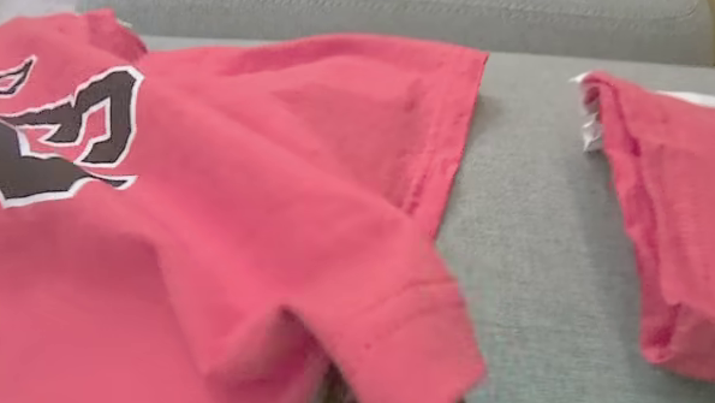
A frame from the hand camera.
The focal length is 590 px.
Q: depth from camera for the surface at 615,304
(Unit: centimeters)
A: 19.8 centimeters
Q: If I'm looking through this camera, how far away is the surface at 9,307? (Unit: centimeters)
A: 18.3 centimeters
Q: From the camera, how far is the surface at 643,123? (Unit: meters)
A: 0.204 meters
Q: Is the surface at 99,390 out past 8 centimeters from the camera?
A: Yes
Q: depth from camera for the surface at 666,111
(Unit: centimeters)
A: 21.4 centimeters
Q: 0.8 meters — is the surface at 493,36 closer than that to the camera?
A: Yes
